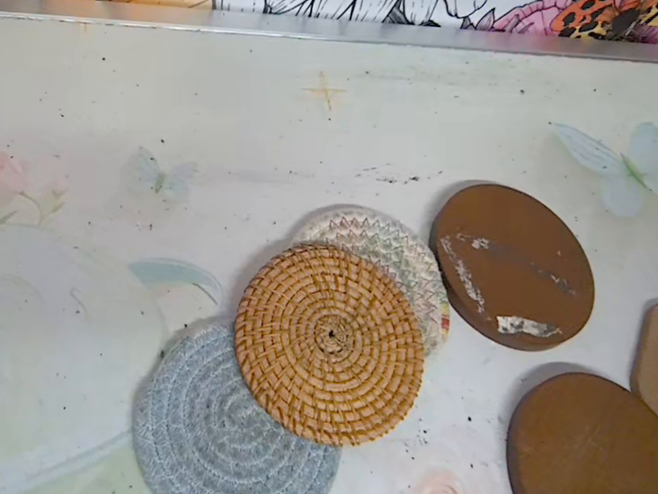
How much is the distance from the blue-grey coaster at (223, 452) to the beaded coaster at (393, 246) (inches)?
Roughly 6.4 inches in a straight line.

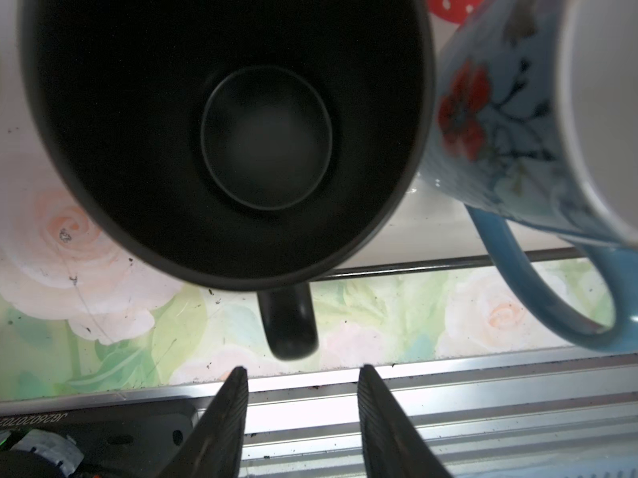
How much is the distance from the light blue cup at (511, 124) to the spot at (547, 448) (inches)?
Roughly 10.2 inches in a straight line.

